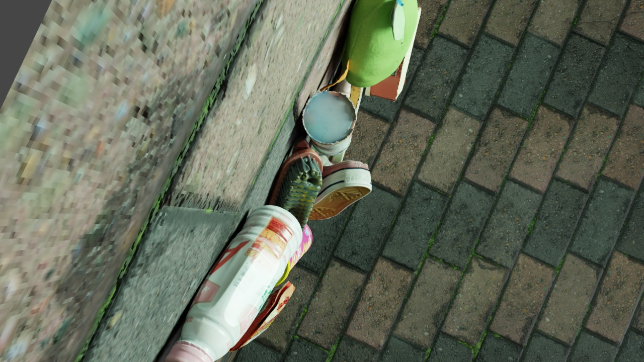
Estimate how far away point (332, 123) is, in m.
0.645
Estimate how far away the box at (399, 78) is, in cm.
86.7
